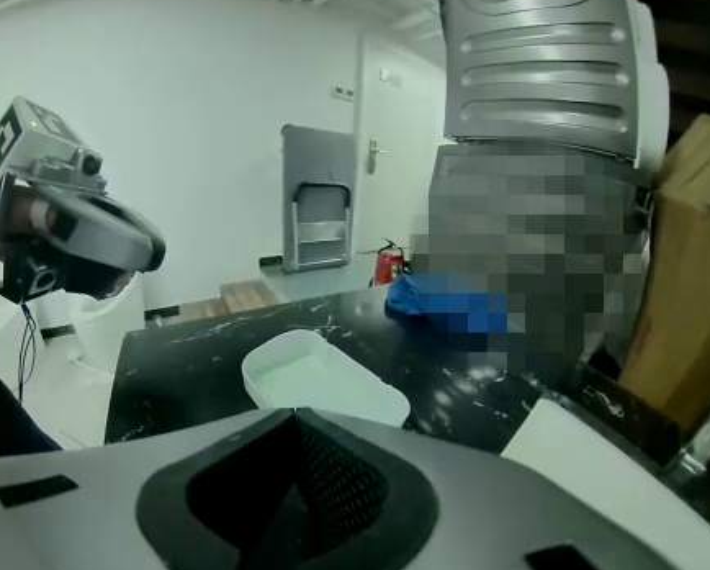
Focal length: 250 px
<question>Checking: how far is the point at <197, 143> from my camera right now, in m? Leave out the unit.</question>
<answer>1.3</answer>
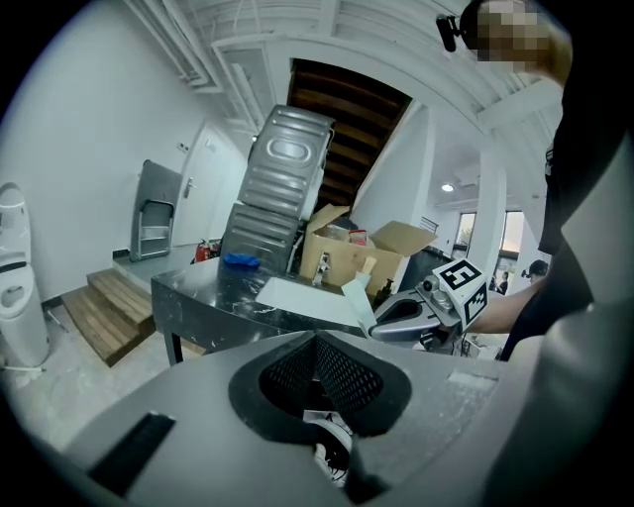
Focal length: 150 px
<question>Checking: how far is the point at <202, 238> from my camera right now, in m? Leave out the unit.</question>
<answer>2.6</answer>
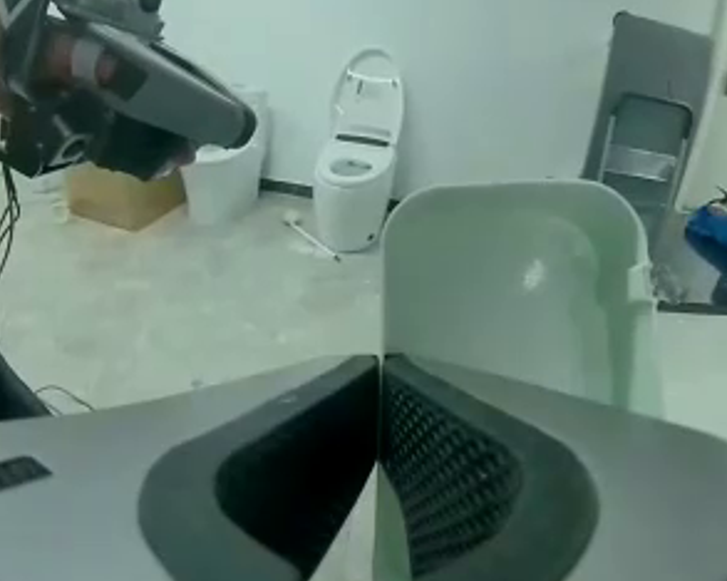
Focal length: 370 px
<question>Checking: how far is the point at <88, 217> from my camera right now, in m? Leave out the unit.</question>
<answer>1.9</answer>
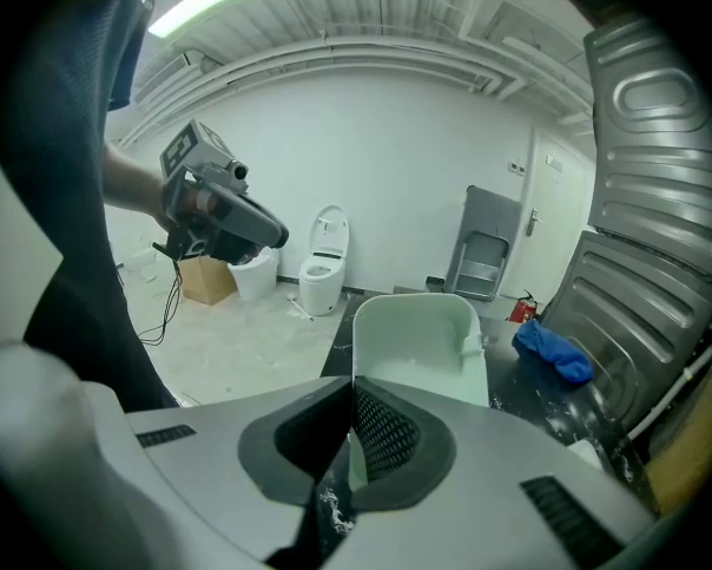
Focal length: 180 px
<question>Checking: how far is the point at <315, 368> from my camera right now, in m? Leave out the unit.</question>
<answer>1.2</answer>
